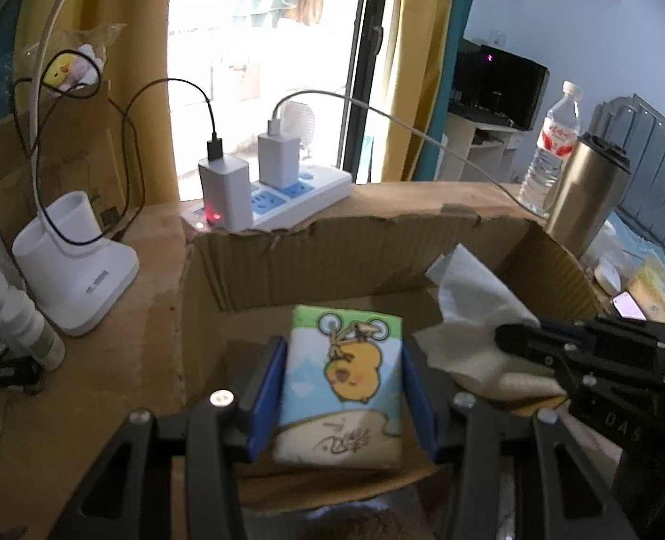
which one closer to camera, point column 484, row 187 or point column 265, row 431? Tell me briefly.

Point column 265, row 431 is closer.

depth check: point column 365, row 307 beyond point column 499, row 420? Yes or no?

Yes.

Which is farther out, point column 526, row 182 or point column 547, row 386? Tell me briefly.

It would be point column 526, row 182.

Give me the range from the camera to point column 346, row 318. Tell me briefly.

Depth: 113 millimeters.

